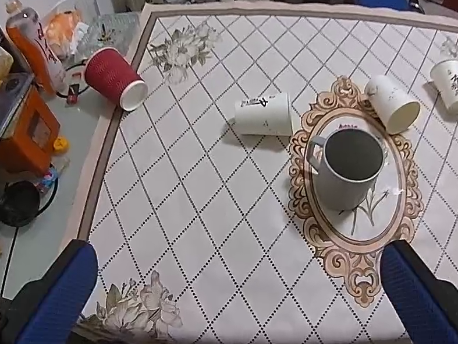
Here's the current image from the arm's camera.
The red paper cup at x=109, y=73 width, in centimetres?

Looks like 7.2cm.

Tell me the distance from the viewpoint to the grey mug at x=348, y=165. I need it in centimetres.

The grey mug at x=348, y=165 sits about 46.6cm away.

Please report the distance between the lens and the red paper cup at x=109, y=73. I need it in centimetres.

Maybe 59.6cm.

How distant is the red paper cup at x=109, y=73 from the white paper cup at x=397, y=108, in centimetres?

They're about 48.6cm apart.

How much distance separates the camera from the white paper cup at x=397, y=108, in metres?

The white paper cup at x=397, y=108 sits about 0.523m away.

